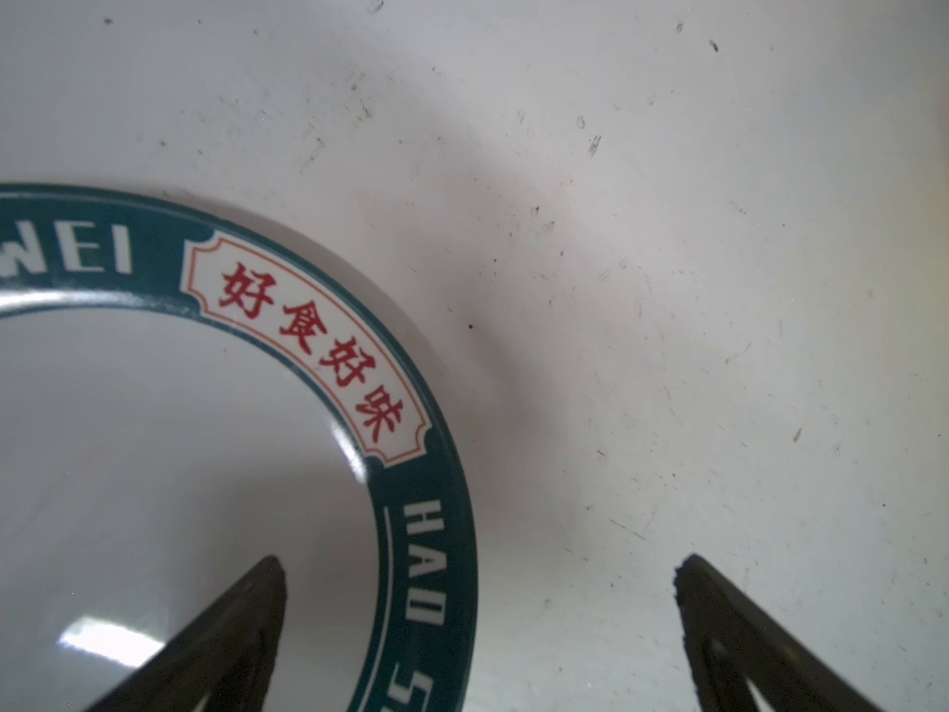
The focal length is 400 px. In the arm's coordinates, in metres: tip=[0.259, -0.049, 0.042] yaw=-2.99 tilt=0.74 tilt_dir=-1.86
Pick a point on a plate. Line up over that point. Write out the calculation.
Plate: at (174, 413)
Going straight down, the gripper lands at: (453, 559)
Gap right in the picture ≈ -0.070 m
Gap up in the picture ≈ 0.036 m
Picture right, in the arm's axes = (cos(yaw), sin(yaw)) = (cos(-2.99), sin(-2.99)) = (-0.989, -0.151)
Picture up, in the arm's axes = (-sin(yaw), cos(yaw)) = (0.151, -0.989)
Move = gap right × picture right + gap up × picture up = -0.070 × (-0.989, -0.151) + 0.036 × (0.151, -0.989) = (0.075, -0.025) m
Target = tip + move = (0.259, -0.049) + (0.075, -0.025) = (0.334, -0.074) m
Length of the move = √(0.075² + (-0.025)²) = 0.079 m
Already lined up (within 0.02 m)? 0.079 ≥ 0.02, so no
